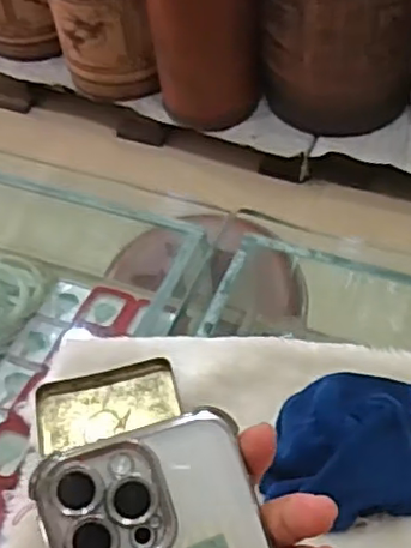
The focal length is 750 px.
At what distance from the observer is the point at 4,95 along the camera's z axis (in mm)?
2356

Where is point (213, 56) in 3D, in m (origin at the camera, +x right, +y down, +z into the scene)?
(0.024, -0.516, 1.901)

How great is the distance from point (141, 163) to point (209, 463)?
2003 millimetres

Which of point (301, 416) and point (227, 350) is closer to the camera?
point (301, 416)

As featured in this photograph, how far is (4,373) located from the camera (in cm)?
79.5

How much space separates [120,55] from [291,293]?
108.8 centimetres

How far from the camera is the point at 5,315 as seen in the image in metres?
0.80

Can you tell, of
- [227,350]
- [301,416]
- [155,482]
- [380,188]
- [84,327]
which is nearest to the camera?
[155,482]

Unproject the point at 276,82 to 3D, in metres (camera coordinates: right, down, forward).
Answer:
(0.173, -0.453, 1.869)

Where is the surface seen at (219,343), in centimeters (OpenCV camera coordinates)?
(1.2, 5.8, 62.1)

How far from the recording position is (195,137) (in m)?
2.13

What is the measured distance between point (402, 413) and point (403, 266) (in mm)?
203

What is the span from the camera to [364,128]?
1.87 metres

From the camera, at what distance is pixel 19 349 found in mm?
819

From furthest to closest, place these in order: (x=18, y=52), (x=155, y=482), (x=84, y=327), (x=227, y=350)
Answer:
(x=18, y=52)
(x=84, y=327)
(x=227, y=350)
(x=155, y=482)

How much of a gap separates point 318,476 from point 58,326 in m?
0.42

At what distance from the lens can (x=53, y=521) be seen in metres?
0.27

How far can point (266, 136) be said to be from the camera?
78.49 inches

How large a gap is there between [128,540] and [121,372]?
35.7cm

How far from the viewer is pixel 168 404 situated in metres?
0.59

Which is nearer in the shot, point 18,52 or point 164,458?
point 164,458

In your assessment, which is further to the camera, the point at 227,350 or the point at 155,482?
the point at 227,350

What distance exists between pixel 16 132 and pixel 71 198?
66.00 inches
